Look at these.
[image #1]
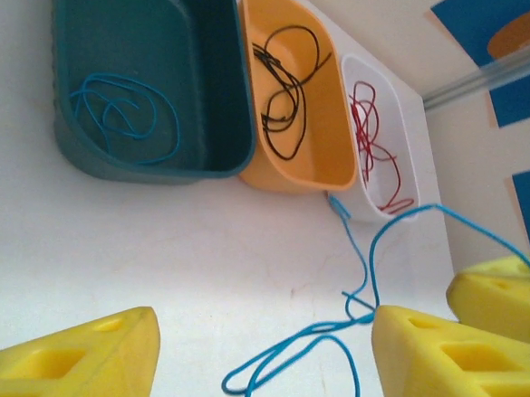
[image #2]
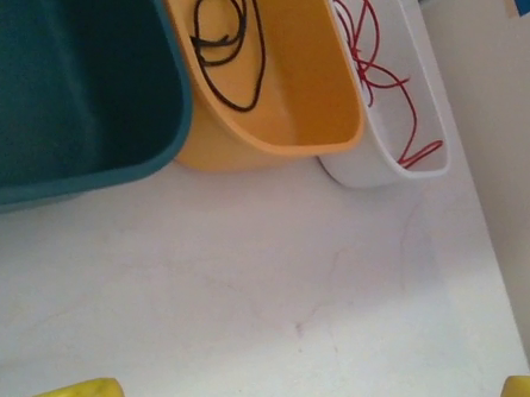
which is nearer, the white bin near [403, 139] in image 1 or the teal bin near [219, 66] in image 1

The teal bin is closer.

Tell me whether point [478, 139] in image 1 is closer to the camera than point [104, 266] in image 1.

No.

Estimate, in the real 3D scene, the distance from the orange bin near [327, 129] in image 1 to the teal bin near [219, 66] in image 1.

approx 17.5 cm

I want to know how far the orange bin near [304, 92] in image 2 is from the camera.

Its depth is about 37.2 cm.

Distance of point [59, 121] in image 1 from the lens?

I'd say 24.4 cm.

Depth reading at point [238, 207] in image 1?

37.7 cm from the camera.

